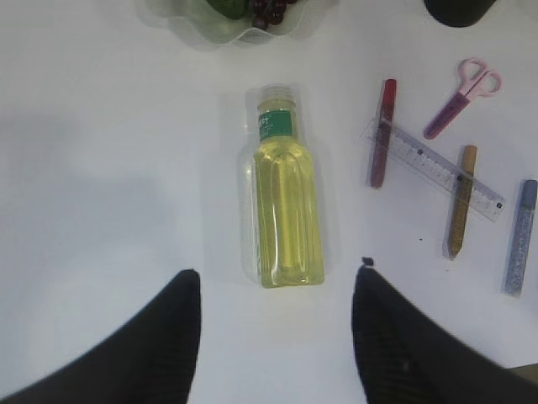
<question>Along the approach axis, how far is the bottle @ (285, 211) ahead of the jaws (mm)? Format: JSON</question>
<answer>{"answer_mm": 258}</answer>
<question>Where is the bottle @ (285, 211) left-right relative to the gripper fingers, and how far (mm)? Format: JSON Count right as positive.</question>
<answer>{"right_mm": 11}</answer>
